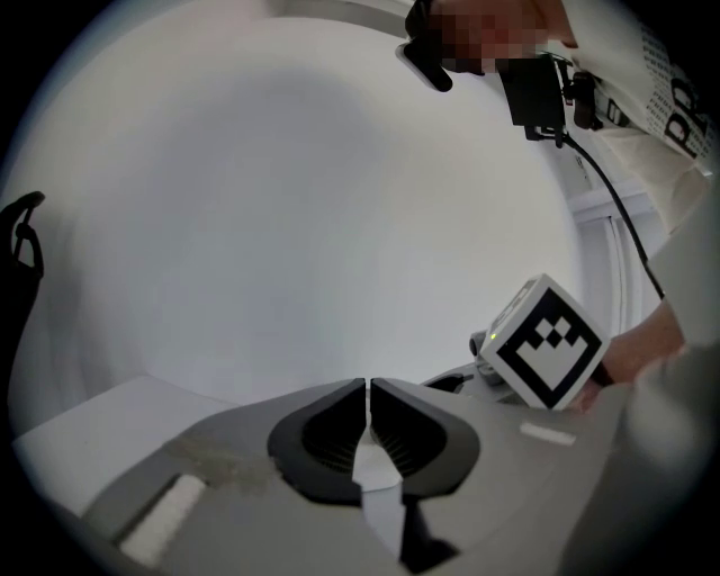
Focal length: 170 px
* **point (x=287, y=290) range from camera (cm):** 25.0
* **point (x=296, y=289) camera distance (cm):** 25.4
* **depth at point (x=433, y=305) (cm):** 30.7
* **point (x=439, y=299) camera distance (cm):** 31.1
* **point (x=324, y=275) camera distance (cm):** 26.5
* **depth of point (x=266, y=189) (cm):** 24.4
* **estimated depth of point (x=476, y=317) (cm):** 33.1
